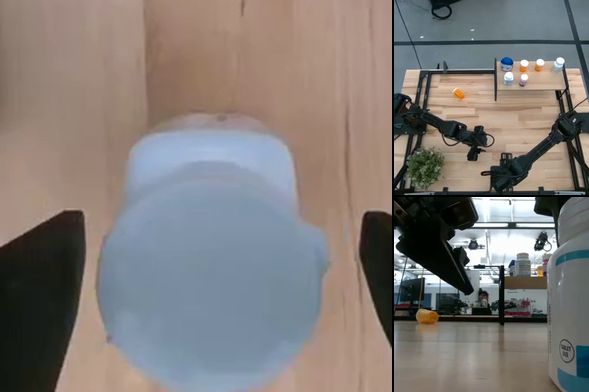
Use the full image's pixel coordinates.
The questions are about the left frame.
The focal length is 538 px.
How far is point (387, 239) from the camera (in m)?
0.094
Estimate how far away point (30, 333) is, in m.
0.077
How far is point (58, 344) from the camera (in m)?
0.090
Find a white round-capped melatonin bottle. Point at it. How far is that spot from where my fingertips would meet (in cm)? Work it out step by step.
Where the fingertips would meet: pixel (230, 230), depth ~ 10.9 cm
White round-capped melatonin bottle: pixel (209, 272), depth ~ 8.9 cm
Forward = object depth - fingertip depth = 8.9 - 10.9 = -2.0 cm
Right of the fingertips ~ -0.5 cm
Down from the fingertips ~ 0.4 cm
Straight-line distance = sqrt(forward**2 + right**2 + down**2) = sqrt((-2.0)**2 + (-0.5)**2 + 0.4**2) = 2.1 cm
